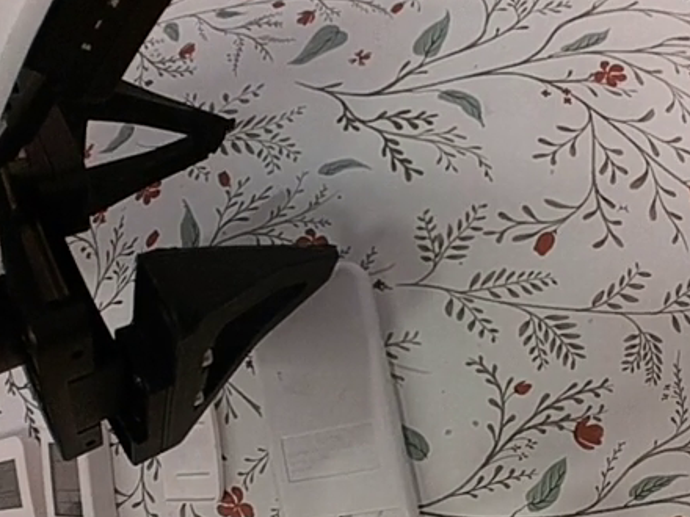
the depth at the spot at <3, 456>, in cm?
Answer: About 24.5 centimeters
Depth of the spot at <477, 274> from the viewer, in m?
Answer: About 0.216 meters
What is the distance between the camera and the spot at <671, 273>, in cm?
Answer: About 19.1 centimeters
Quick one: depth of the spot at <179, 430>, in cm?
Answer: About 14.4 centimeters
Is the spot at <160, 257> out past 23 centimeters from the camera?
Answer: No
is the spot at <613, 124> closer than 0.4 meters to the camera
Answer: Yes
